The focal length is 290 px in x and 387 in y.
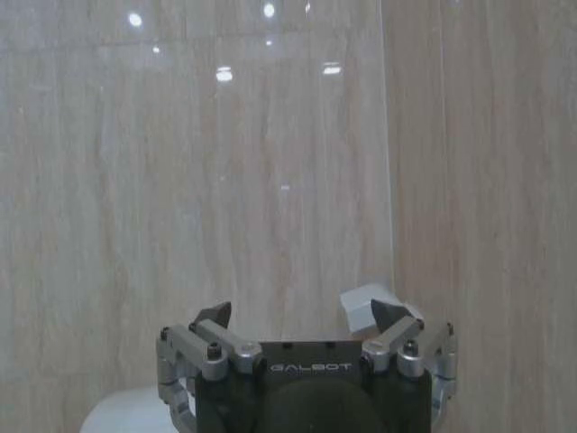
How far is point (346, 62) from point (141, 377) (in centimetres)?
76.1

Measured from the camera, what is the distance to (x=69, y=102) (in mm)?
688

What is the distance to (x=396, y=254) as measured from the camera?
0.69m

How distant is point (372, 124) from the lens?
2.300 ft

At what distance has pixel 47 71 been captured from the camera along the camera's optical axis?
68.5cm

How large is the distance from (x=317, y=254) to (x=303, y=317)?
12.0 cm

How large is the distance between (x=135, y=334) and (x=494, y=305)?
737 mm

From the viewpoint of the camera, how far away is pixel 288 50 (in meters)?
0.69

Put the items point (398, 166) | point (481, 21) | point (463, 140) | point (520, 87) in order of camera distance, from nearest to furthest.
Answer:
point (520, 87), point (481, 21), point (463, 140), point (398, 166)

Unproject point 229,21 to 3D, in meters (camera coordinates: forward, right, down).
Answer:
(0.687, -0.142, -0.358)

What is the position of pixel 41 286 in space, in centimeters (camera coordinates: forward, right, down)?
(70.2, -60.0, 11.6)

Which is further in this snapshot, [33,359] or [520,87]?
[33,359]

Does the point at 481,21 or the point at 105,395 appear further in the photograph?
the point at 105,395

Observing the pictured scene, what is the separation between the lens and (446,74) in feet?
1.49

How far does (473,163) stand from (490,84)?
0.08 metres

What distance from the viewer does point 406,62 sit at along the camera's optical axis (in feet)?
1.93

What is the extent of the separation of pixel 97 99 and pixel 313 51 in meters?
0.52

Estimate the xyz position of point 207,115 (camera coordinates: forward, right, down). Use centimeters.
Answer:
(69.5, -19.5, -19.1)

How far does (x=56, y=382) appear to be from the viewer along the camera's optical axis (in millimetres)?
706

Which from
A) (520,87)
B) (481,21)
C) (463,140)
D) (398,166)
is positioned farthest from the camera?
(398,166)

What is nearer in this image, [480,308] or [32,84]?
[480,308]

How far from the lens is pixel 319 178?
2.312 ft

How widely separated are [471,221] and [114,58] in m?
0.79
